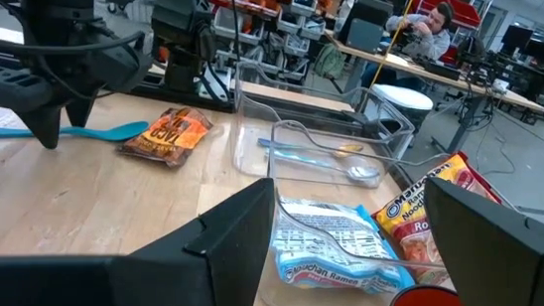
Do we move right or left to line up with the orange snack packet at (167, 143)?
left
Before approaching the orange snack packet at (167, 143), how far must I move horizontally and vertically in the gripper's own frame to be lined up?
0.202 m left, 0.098 m down
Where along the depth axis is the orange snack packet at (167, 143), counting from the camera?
0.407 m
